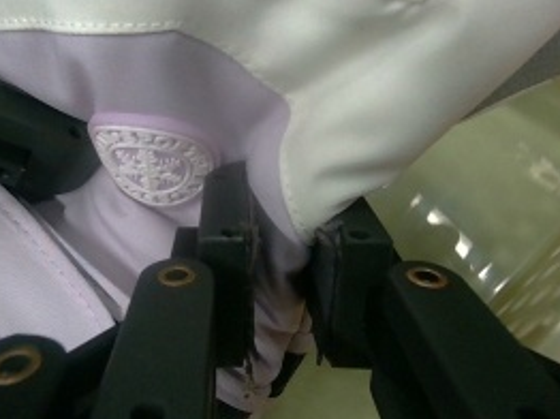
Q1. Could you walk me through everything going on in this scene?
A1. Dark gripper fingers with brass-coloured pivots are closed around a fold of soft fabric in white and pale lilac. A raised round emblem sits on the lilac part, near the stitched seam. Off to the right is a shiny, greenish-yellow surface with bright reflections.

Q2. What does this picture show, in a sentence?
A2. It shows a black gripper pinching a piece of white and lilac fabric in front of a glossy greenish surface.

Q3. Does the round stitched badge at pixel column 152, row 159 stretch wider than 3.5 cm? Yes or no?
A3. No

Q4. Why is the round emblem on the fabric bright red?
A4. It isn't red; it's pale lilac.

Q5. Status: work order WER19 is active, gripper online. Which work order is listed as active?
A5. WER19

